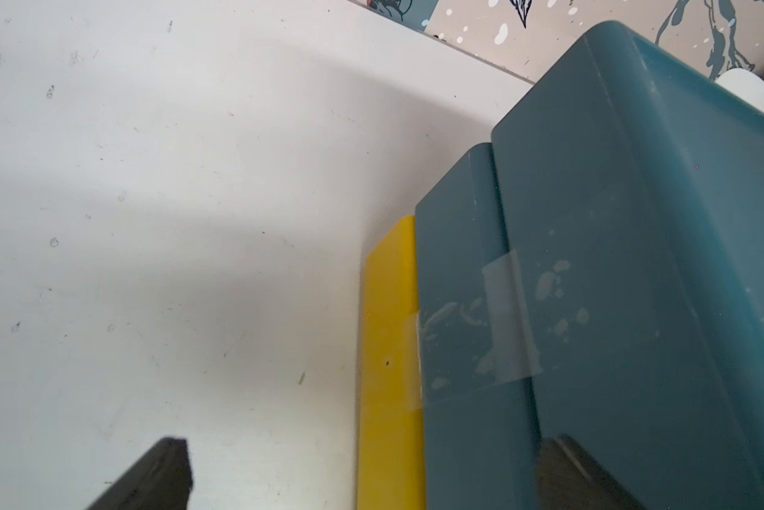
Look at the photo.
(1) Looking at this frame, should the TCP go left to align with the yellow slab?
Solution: No
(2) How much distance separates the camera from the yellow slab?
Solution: Estimated at 22 cm.
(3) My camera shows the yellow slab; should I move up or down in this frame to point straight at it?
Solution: In the picture, down.
